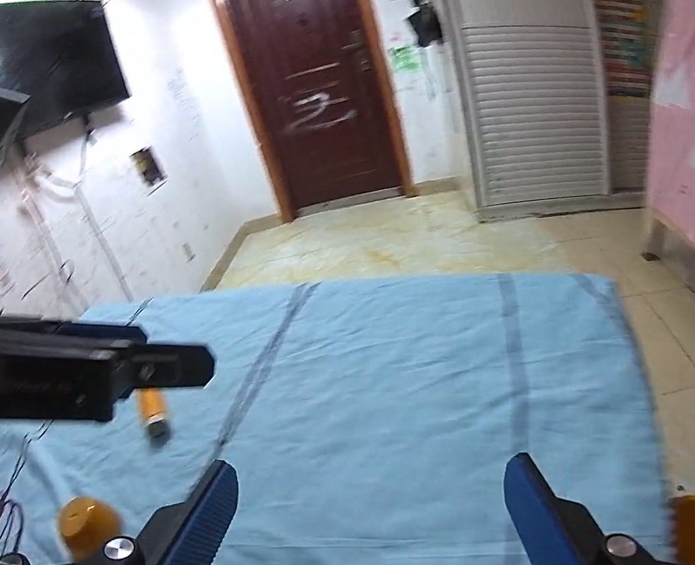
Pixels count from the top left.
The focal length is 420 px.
1. So how far away from us is point column 645, row 115 in this picture (mm)?
1731mm
2. What's the depth of point column 462, row 532 in this frame (mm)?
143mm
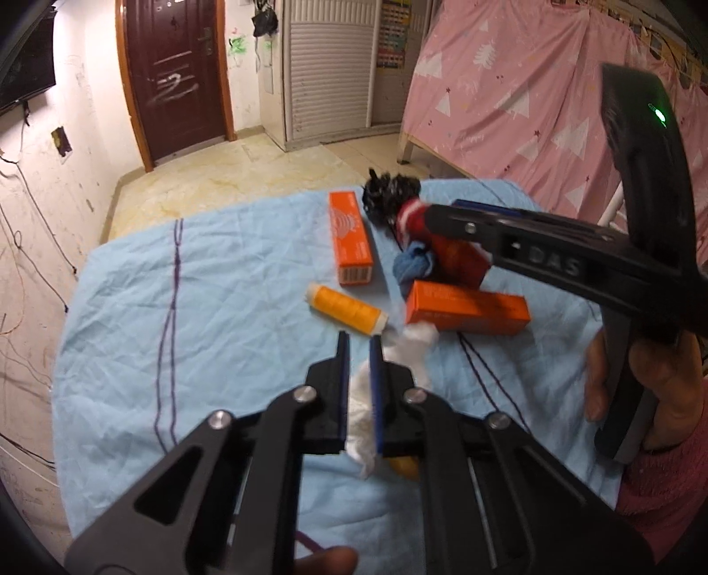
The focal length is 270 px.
3. So how far away from us is point column 333, row 438 in this picture (mm)?
66mm
4. What's the depth of point column 509, row 96 in this frame (mm)?
1032mm
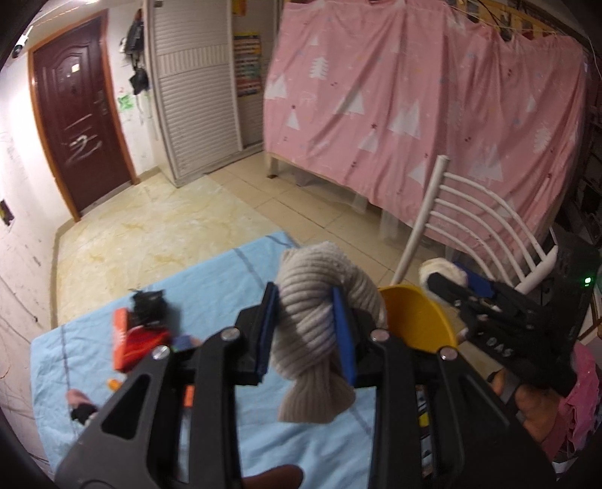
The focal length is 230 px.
5. So how far away from us is point column 474, row 315 in this picture (mm)?
130mm
6. What's the depth of point column 119, row 283 in this frame (mm)?
1137mm
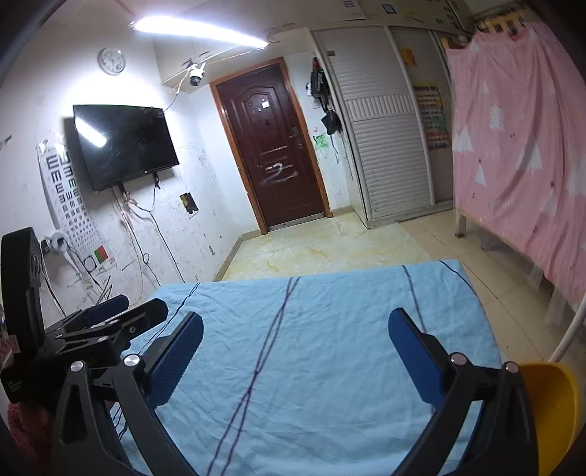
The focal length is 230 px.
7. So how far away from us is point column 149, row 122 in this picture (mm)?
1223mm
8. What's the depth of point column 423, row 386 in this frame (mm)?
67mm
